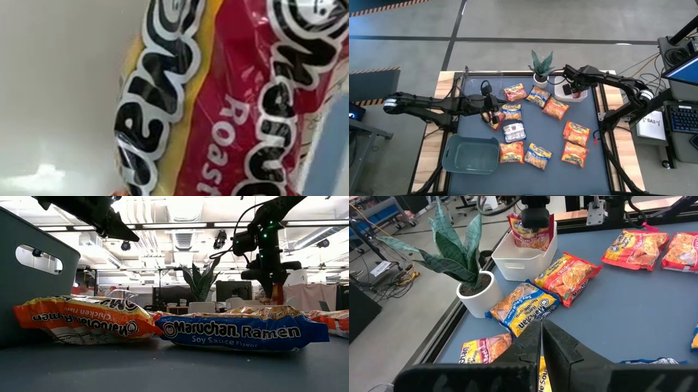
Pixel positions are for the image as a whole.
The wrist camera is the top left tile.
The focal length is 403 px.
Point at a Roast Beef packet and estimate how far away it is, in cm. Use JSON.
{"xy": [252, 112], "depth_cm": 6.5}
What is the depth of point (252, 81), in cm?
6.4
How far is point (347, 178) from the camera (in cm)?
15.0
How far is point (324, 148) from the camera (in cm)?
15.4
